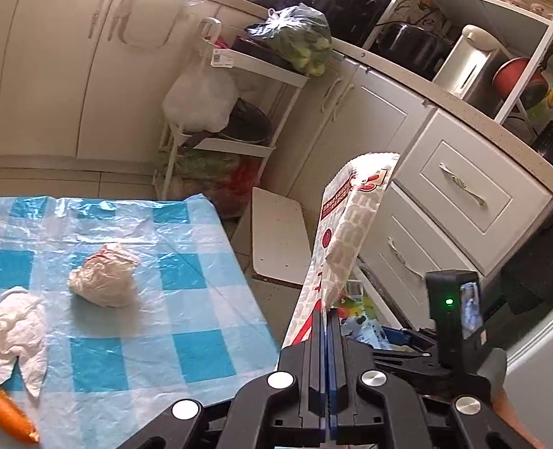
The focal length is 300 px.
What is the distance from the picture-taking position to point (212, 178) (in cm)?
104.3

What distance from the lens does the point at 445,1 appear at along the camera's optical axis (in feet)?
2.787

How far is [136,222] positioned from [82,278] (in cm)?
13.8

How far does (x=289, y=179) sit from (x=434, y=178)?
0.557m

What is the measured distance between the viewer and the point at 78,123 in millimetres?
891

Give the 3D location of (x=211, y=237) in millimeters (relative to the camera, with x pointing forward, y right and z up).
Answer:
(426, -92, -17)

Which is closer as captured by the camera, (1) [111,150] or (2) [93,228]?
(2) [93,228]

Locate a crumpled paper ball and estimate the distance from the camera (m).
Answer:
(104, 277), 0.268 m

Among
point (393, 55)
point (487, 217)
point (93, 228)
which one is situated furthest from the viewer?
point (393, 55)

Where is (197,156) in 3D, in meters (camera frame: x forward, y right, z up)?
(0.964, -0.261, 0.222)

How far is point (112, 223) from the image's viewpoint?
0.367 meters

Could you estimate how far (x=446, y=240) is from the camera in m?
0.584

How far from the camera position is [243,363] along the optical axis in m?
0.295

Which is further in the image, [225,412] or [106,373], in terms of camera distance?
[106,373]

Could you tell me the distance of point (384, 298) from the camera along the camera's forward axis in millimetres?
714

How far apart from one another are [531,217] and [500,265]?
12.3cm

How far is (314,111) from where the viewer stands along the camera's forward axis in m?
0.968

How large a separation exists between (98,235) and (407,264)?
63.0 cm

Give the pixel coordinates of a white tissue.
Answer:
(18, 341)

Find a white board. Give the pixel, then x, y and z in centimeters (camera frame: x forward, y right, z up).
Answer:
(279, 237), at (80.3, 0.9, -3.5)
